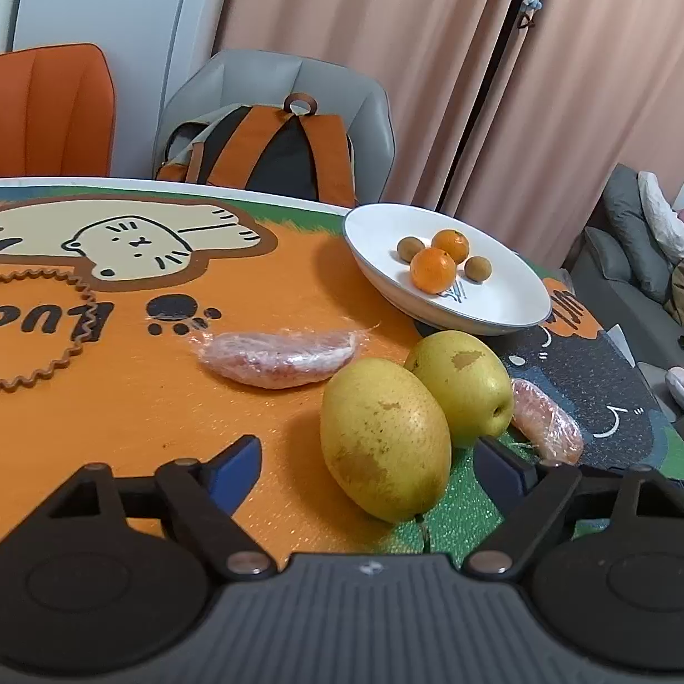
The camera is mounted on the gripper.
**is the yellow pear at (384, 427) narrow enough for a gripper opening of 2 centimeters? (yes/no)**
No.

**With respect to the picture, does the backpack at (263, 149) head down or up to reach the white plate at (514, 300)?**
Down.

**Horizontally in the photo, is the path from the yellow pear to the backpack at (263, 149) to the right or to the left?**
Left.

**Someone wants to drag the backpack at (263, 149) to the tangerine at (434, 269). Do they drag it right or left in the picture?**
Right.

**Toward the yellow pear: must the white plate at (514, 300) shift left or right in the frame?**
Left.

**In comparison to the backpack at (263, 149), how is the tangerine placed relative to the camera: farther or closer?**
Closer.

